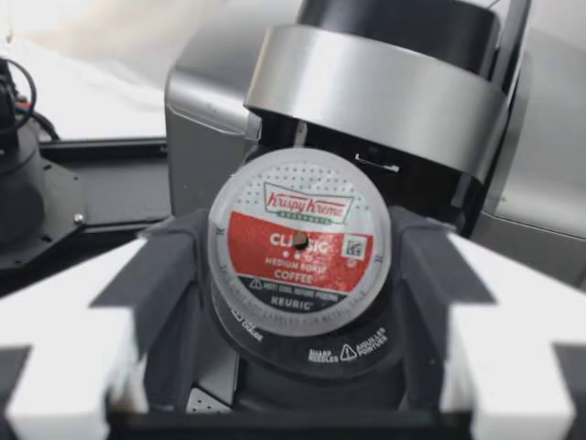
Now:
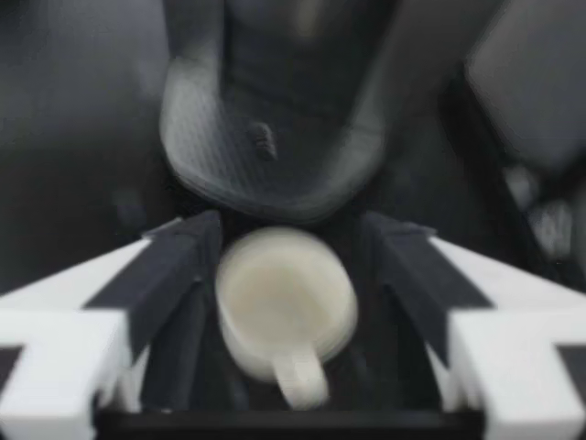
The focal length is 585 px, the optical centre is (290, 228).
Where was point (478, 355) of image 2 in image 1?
on the gripper
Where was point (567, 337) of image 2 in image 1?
on the gripper
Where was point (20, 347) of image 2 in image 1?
on the gripper
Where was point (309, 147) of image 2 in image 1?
out of view
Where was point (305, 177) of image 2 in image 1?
out of view
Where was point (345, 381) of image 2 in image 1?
out of view
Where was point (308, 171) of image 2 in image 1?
out of view
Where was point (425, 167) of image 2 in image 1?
out of view
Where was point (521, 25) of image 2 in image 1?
hidden
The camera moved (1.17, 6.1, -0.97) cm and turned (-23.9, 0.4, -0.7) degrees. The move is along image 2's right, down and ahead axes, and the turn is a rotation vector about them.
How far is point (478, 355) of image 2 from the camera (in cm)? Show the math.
Match in image 1: it moves with the camera, so can't triangulate
Estimated depth ≈ 6.2 cm
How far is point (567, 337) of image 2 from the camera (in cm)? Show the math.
Match in image 1: it moves with the camera, so can't triangulate
Estimated depth ≈ 6.4 cm
